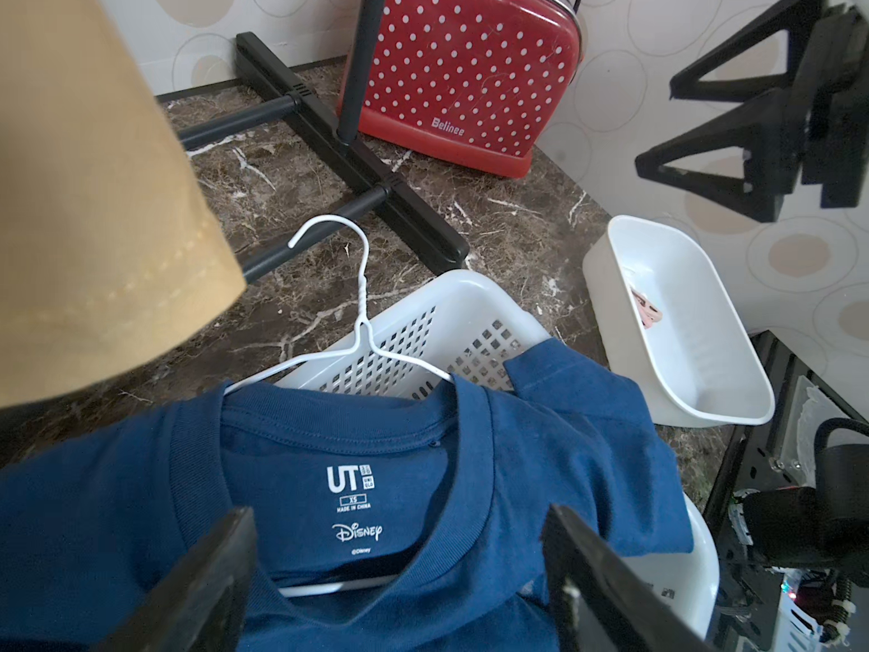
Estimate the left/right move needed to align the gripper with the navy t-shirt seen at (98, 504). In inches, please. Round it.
5 in to the left
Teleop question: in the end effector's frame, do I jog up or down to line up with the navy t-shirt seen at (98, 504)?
down
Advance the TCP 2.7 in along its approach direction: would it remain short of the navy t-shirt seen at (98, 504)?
no
